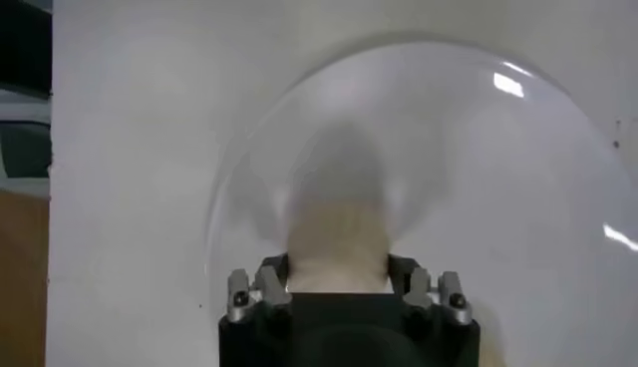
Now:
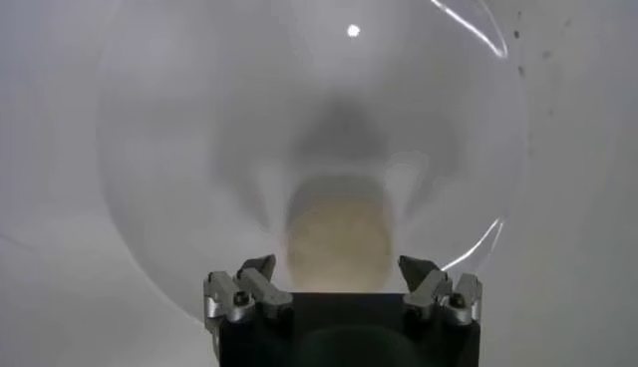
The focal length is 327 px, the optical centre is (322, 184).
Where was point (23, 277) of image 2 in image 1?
out of view
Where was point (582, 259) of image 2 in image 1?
out of view
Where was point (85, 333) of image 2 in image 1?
out of view
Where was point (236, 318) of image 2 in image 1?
on the gripper
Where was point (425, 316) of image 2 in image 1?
on the gripper
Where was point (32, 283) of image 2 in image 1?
out of view
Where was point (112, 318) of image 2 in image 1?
out of view
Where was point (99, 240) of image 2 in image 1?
out of view
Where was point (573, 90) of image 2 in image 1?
out of view
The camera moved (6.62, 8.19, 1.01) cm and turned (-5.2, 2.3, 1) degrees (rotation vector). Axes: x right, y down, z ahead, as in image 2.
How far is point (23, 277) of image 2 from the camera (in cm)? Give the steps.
Match in image 1: out of view, so can't triangulate
Depth by eye ≈ 23.5 cm
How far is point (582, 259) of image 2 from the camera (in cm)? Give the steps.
Match in image 1: out of view, so can't triangulate
Depth by eye ≈ 27.2 cm
